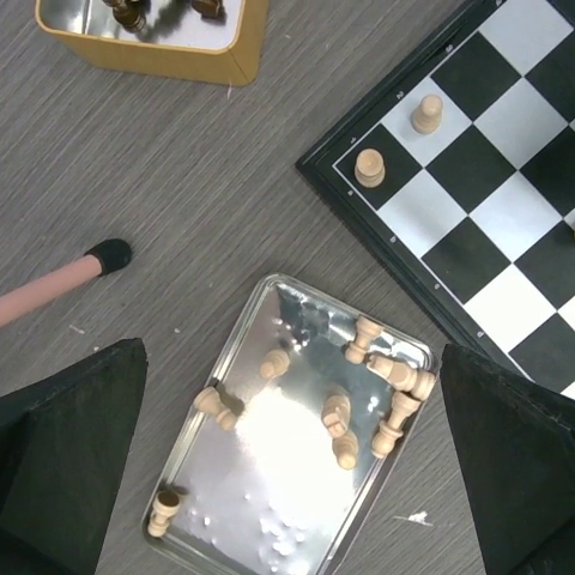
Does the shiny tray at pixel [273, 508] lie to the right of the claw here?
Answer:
No.
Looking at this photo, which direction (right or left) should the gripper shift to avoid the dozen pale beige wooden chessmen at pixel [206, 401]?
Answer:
Right.
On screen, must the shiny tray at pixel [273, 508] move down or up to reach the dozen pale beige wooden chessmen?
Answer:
Up.
